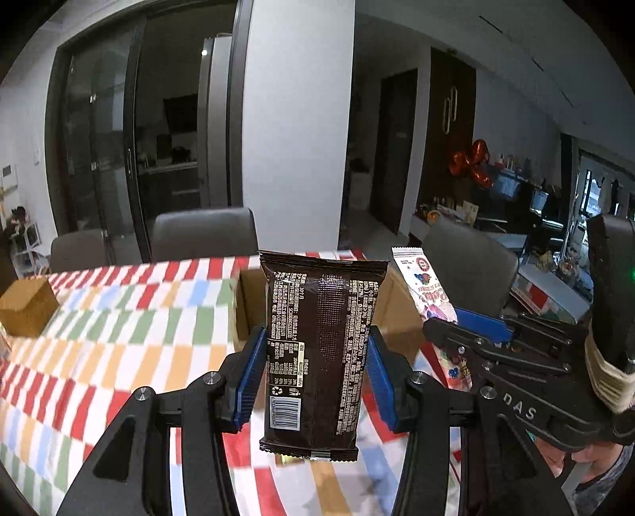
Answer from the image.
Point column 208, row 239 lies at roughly 2.5 feet from the camera.
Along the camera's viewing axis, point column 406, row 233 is 8.9 feet out.
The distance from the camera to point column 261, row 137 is 3.9 feet.
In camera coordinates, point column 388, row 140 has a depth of 9.5 feet.
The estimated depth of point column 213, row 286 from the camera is 1.8 feet.
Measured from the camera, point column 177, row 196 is 9.7 feet away.
